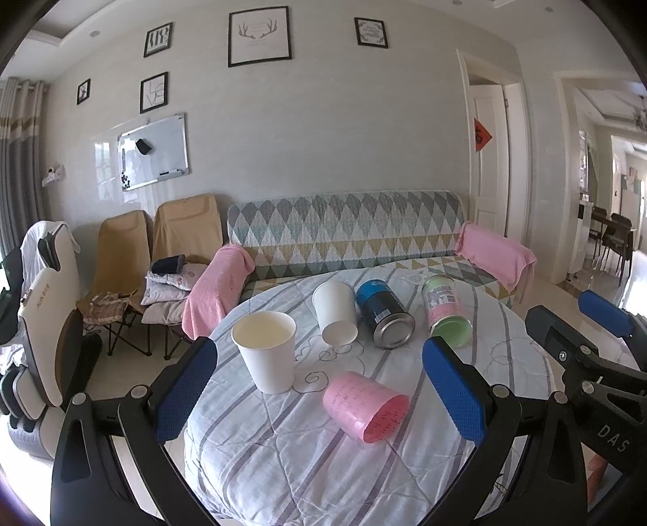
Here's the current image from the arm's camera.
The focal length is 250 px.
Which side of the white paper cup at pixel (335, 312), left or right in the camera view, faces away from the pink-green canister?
left
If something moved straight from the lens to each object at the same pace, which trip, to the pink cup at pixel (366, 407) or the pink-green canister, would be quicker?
the pink cup
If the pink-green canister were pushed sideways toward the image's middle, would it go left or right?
left
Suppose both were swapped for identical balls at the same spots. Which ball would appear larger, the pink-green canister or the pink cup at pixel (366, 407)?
the pink cup
